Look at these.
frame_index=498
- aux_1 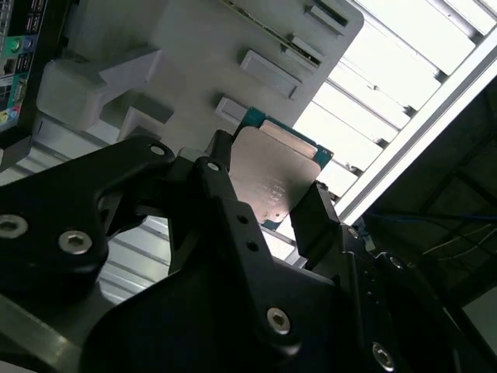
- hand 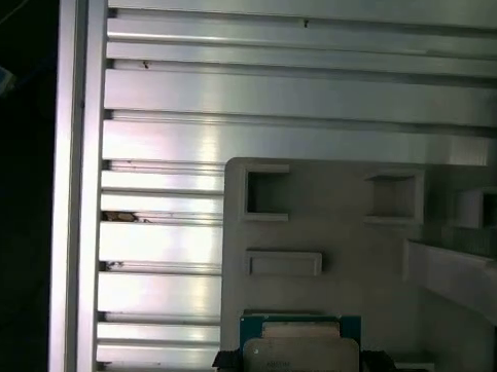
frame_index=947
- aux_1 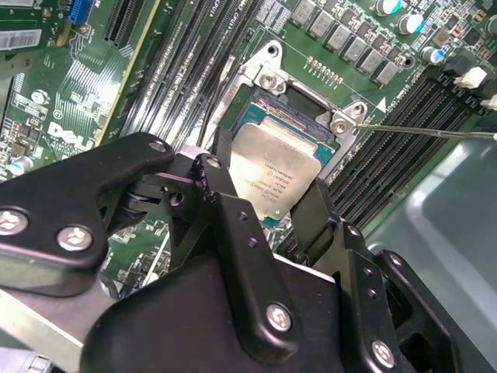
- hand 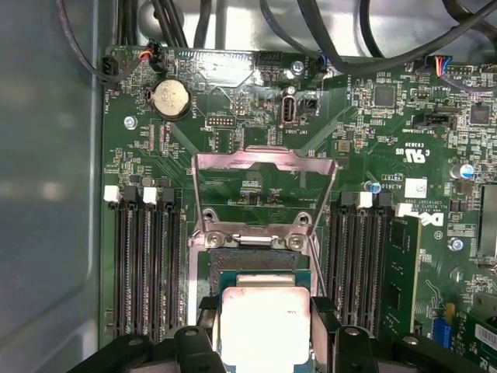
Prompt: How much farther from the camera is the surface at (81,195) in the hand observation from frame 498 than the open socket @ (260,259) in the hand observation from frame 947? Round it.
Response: 15 cm

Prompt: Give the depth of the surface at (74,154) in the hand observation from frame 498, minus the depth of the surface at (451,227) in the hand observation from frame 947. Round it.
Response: 14 cm

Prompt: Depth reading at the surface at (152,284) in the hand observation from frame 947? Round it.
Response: around 18 cm

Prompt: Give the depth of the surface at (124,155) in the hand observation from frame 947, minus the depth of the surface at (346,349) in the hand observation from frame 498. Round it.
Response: 4 cm

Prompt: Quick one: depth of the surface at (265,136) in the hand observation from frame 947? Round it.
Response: around 18 cm

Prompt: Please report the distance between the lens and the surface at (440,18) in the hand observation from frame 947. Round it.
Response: around 19 cm

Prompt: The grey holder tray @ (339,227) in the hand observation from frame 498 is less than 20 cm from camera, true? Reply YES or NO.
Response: NO

